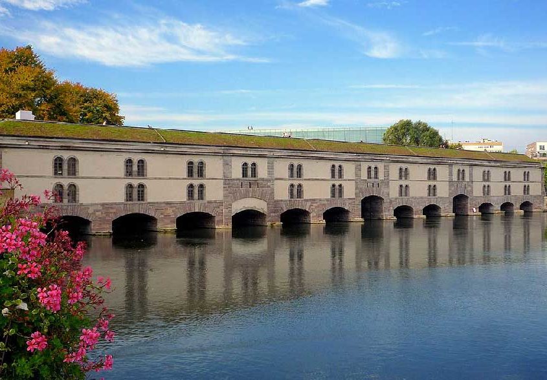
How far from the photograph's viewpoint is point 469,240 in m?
46.1

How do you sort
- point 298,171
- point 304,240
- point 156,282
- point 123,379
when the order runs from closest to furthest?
point 123,379 → point 156,282 → point 304,240 → point 298,171

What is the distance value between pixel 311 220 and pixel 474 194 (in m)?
30.3

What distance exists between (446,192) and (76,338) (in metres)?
70.3

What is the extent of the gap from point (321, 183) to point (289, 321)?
41424mm

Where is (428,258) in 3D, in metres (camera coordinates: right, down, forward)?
(9.89, 4.39, 35.00)

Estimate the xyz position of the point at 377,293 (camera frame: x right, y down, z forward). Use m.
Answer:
(4.57, 4.56, 24.27)

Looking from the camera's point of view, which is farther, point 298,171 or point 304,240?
point 298,171

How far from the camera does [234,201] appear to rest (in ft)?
175

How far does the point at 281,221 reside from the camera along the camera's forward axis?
63156 millimetres

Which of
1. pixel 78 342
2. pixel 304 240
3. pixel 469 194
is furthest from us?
pixel 469 194

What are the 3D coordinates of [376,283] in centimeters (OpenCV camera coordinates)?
(495, 450, 2645)

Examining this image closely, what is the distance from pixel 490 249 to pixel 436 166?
34632 mm

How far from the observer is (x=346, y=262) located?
3300 cm

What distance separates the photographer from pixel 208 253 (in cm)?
3691

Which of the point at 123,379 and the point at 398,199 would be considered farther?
the point at 398,199

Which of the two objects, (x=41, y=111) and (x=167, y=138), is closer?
(x=167, y=138)

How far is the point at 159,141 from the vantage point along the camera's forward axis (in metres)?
49.2

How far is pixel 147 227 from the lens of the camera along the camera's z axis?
50.6 m

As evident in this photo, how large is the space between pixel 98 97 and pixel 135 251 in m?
40.7

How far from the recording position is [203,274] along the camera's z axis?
28.8 m

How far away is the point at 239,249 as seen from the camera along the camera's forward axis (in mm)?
38562

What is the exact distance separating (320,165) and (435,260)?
2751 centimetres
